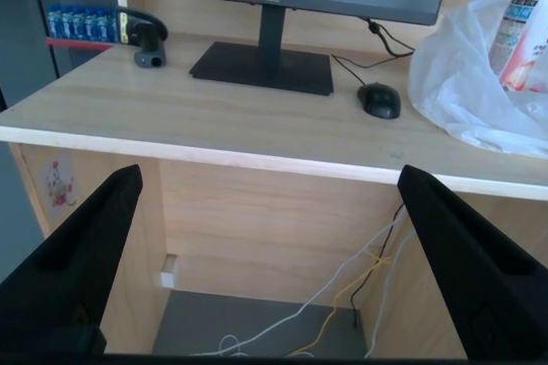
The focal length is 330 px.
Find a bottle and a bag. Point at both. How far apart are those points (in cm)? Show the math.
Bottle: pixel (534, 19), depth: about 41.1 cm
Bag: pixel (508, 122), depth: about 40.3 cm
Difference in the image plane: about 13.4 cm
Depth difference = 41.1 - 40.3 = 0.8 cm
Distance = sqrt(difference in the image plane^2 + depth difference^2) = sqrt(13.4^2 + 0.8^2) = 13.4 cm
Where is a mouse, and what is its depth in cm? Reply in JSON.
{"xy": [378, 96], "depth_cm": 46.1}
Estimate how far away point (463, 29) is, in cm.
47.5
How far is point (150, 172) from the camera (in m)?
0.865
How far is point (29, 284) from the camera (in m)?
0.073
